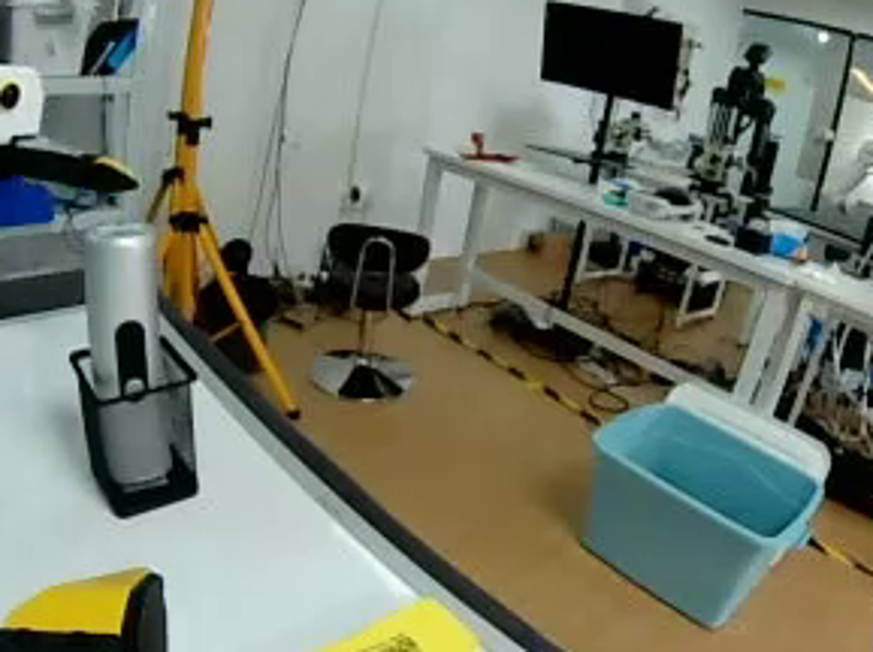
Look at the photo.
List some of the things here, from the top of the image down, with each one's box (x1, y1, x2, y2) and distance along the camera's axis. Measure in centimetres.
- black monitor: [541, 0, 683, 109]; 231.4 cm
- white storage bin: [6, 0, 97, 75]; 128.1 cm
- black mesh pen holder: [69, 338, 199, 519]; 35.8 cm
- light blue plastic bin: [583, 404, 822, 628]; 131.7 cm

